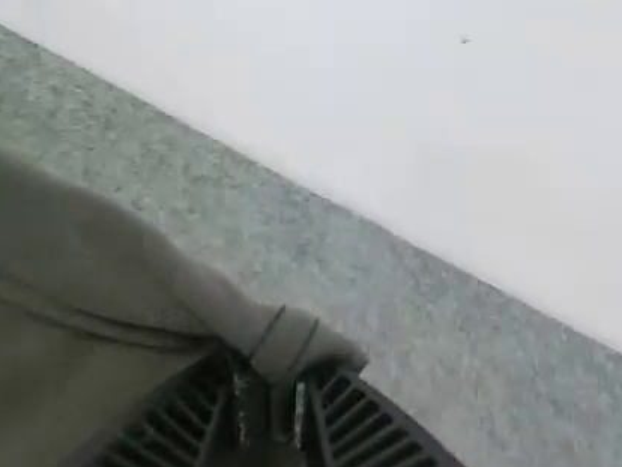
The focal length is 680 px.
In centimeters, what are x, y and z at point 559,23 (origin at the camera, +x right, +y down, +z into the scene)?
(12.5, -10.6, 34.0)

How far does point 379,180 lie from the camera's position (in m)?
0.42

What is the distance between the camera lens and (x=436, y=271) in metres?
0.42

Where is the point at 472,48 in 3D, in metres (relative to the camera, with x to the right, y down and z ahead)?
(0.086, -0.098, 0.358)

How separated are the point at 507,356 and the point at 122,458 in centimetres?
34.0

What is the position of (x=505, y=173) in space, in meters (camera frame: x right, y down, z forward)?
(0.116, -0.036, 0.402)

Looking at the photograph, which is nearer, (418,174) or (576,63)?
(576,63)

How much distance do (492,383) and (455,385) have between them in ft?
0.08

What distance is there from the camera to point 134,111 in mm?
384

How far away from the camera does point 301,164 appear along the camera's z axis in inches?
16.45

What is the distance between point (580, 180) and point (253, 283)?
0.20 metres

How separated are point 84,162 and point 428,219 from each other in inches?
8.25

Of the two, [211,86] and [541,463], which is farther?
[211,86]

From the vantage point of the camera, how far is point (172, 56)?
1.309 feet

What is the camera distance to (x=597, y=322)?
1.493ft

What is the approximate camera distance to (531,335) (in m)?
0.42

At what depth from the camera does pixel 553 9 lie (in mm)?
337

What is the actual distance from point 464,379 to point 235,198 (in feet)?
0.53

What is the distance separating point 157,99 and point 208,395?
12.80 inches

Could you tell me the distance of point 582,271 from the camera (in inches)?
17.15

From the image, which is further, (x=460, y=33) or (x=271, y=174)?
(x=271, y=174)
